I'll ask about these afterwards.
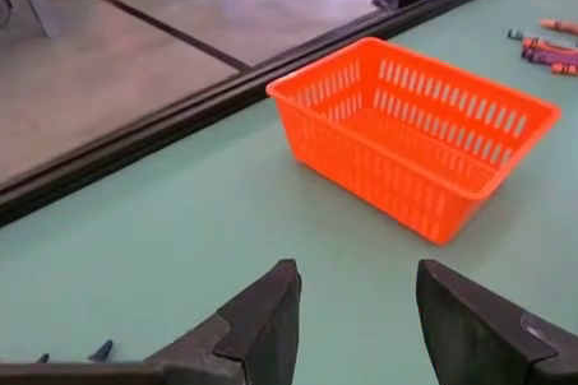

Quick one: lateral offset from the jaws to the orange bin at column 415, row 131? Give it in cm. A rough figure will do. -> right: 6 cm
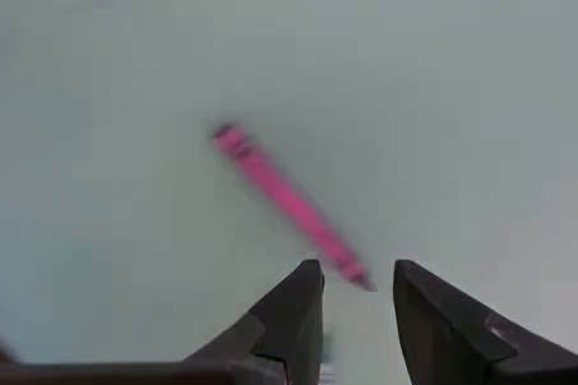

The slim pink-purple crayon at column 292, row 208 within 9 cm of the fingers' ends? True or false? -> true
